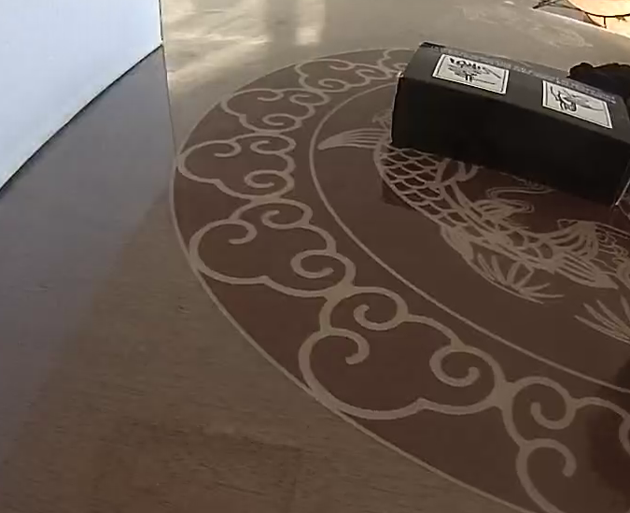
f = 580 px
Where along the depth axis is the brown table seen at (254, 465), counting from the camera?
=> 12.7 cm
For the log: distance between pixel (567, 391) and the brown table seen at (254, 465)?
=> 8.9 cm
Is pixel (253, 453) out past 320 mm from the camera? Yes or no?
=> No
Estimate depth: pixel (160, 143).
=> 24.4 cm
